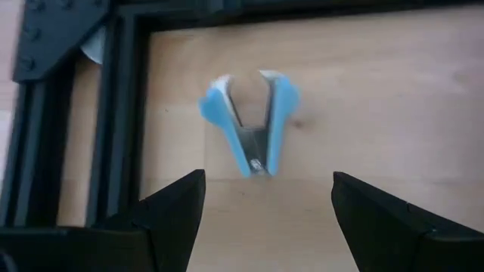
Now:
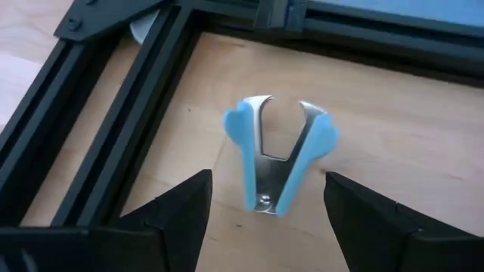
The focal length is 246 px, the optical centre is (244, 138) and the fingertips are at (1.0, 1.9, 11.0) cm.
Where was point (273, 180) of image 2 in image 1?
[258, 146]
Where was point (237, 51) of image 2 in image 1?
[190, 41]
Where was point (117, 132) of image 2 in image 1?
[109, 151]
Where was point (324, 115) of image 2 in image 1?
[283, 77]
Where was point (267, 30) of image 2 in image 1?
[211, 15]
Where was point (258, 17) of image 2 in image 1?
[198, 5]
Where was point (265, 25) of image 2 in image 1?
[208, 11]
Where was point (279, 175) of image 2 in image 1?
[261, 140]
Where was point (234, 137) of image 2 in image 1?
[213, 120]
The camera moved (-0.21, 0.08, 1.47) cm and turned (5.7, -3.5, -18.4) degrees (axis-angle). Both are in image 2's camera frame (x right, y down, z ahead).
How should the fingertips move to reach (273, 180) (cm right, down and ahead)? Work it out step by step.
Same point in image 1: (258, 146)
Lens distortion: small
Corrected for the turn = (258, 146) rotated by (-5.7, 3.5, 18.4) degrees = (266, 177)
Shift in x = 266 - 273 = -7 px, too small to triangulate
Depth ≈ 11.2 cm
Right of the camera = (x - centre x) · depth / focal length = (273 - 244) · 11.2 / 246 = 1.3 cm
Down from the camera = (y - centre y) · depth / focal length = (180 - 138) · 11.2 / 246 = 1.9 cm
From the fingertips = (right, down, depth) - fingertips = (1.3, 1.9, 11.2) - (1.0, 1.9, 11.0) = (0.3, 0.0, 0.2) cm
Between the fingers? yes
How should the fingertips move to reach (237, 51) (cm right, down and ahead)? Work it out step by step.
Same point in image 1: (190, 41)
Lens distortion: small
Corrected for the turn = (190, 41) rotated by (-5.7, 3.5, 18.4) degrees = (235, 59)
Shift in y = 59 - 51 = 8 px, too small to triangulate
Depth ≈ 14.8 cm
Right of the camera = (x - centre x) · depth / focal length = (237 - 244) · 14.8 / 246 = -0.4 cm
Down from the camera = (y - centre y) · depth / focal length = (51 - 138) · 14.8 / 246 = -5.2 cm
From the fingertips = (right, down, depth) - fingertips = (-0.4, -5.2, 14.8) - (1.0, 1.9, 11.0) = (-1.4, -7.1, 3.8) cm
Between the fingers? no
